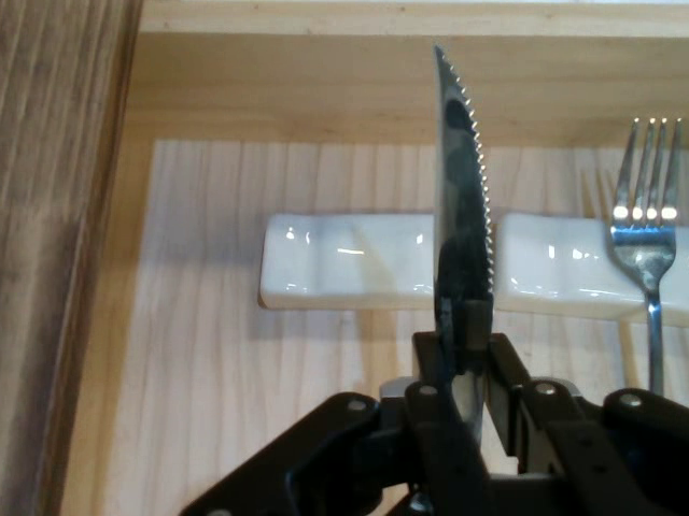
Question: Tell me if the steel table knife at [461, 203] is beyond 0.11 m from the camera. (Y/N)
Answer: Y.

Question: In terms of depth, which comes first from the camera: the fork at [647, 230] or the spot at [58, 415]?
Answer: The spot at [58, 415] is nearer.

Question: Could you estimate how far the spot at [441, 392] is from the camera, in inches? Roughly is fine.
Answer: Somewhere near 5 in.

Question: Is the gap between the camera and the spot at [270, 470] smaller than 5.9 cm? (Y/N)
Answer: N.

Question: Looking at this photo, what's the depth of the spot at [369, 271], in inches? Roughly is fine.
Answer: About 12 in.

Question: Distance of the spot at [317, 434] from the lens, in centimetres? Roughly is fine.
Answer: Roughly 12 cm from the viewpoint.

